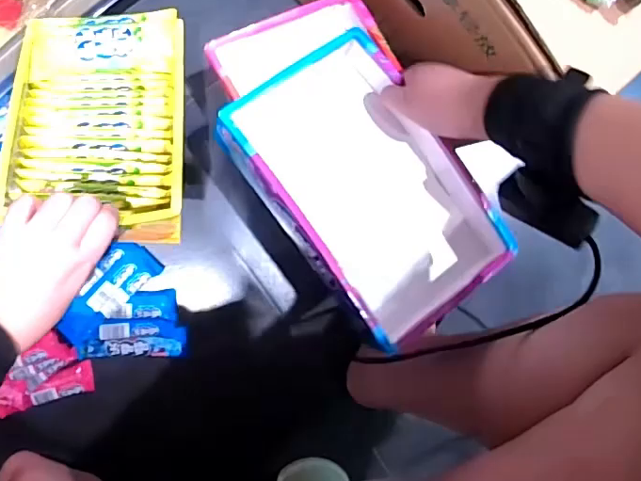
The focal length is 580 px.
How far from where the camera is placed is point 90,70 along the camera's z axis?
0.492 m

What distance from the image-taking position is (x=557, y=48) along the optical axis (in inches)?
14.76

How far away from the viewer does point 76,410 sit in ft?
2.103

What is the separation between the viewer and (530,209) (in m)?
0.389

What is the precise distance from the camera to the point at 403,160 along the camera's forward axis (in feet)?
1.724

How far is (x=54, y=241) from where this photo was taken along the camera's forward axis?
1.196 feet

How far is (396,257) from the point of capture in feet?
1.685

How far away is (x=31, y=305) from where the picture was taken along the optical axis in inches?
14.11

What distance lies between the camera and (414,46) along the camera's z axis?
53.6 cm
